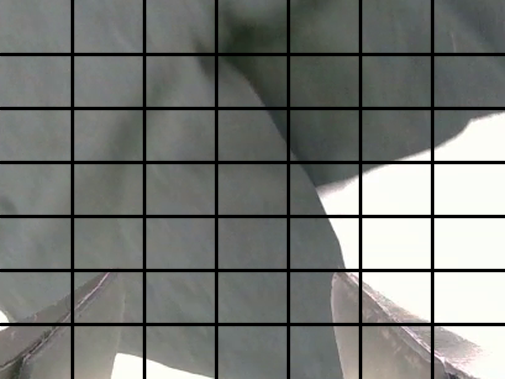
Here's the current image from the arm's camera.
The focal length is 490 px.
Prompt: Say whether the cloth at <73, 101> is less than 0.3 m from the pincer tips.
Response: yes

